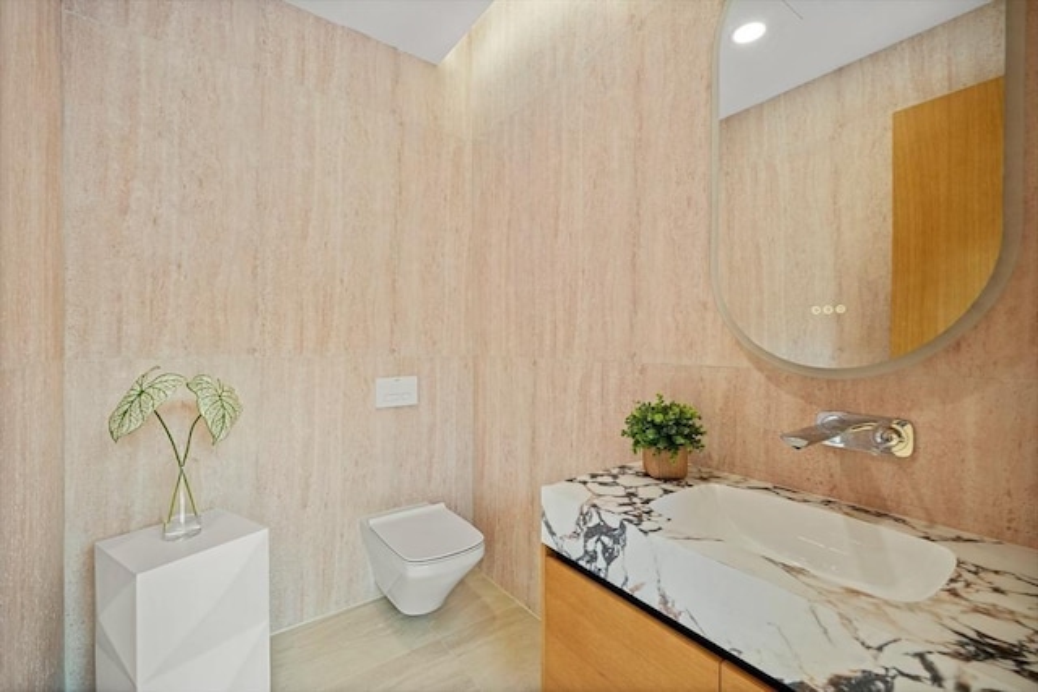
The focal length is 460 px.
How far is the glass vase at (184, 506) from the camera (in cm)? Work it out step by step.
Edges: (179, 474), (198, 533)
Actual size ≈ 21.1 cm
Size in the image = √((198 − 179)² + (533 − 474)²) = 62 px
Depth = focal length × actual size / size in the image = 460 × 21.1 / 62 = 156.5 cm
